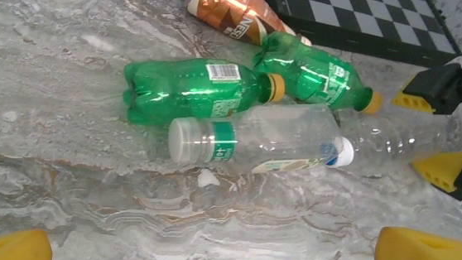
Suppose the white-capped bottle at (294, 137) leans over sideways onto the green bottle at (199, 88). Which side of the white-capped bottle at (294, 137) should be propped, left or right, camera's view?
left
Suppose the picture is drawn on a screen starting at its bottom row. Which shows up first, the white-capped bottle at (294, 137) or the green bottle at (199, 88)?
the white-capped bottle
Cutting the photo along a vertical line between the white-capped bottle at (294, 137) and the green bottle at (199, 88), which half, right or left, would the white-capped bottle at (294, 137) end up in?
right
